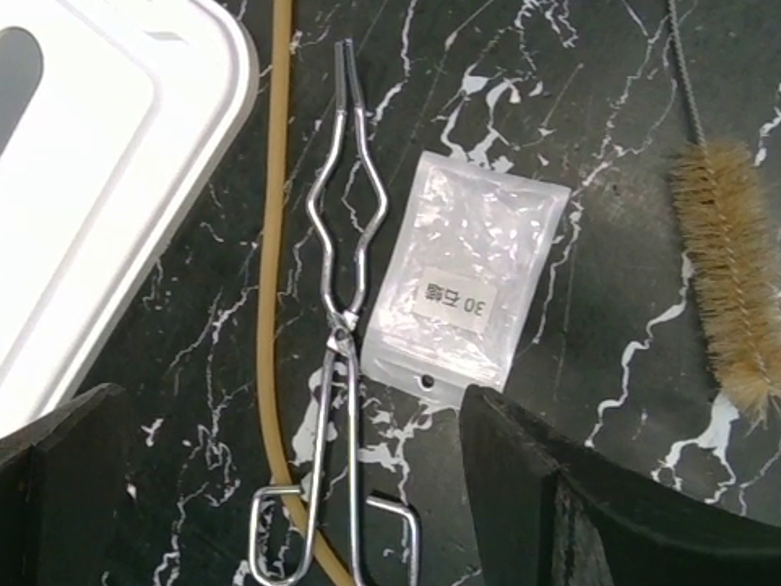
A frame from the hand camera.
1. Suppose a robot labels objects in order along a horizontal pass, and the white lid gets an earlier label than the white packet at 481,216. Did it start at the left or right? Format: JSON
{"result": "left"}
2. To pan the camera from the white packet at 481,216 toward the white lid, which way should it not turn, left or right? Format: JSON
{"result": "right"}
3. After mirroring the image top-to-bottom, which would appear higher, the white lid or the white packet at 481,216? Format: JSON
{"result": "the white packet"}
